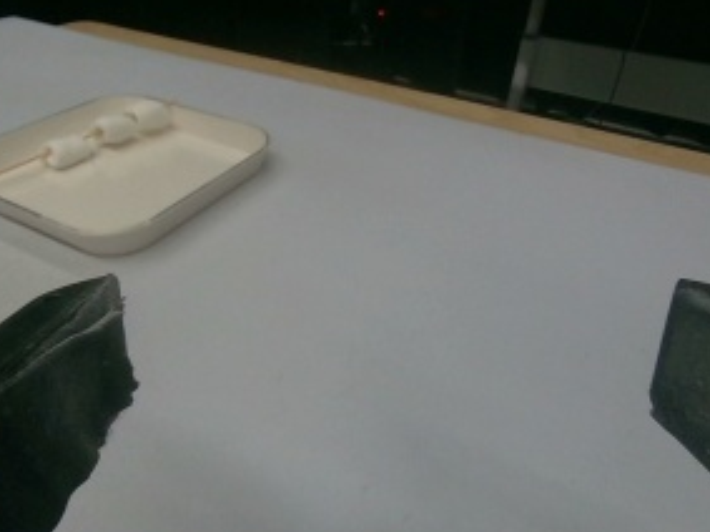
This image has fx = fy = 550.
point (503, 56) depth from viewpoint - 170 cm
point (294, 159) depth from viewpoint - 37 cm
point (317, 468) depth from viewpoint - 19 cm
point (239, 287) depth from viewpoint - 26 cm
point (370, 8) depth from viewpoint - 187 cm
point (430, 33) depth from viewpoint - 179 cm
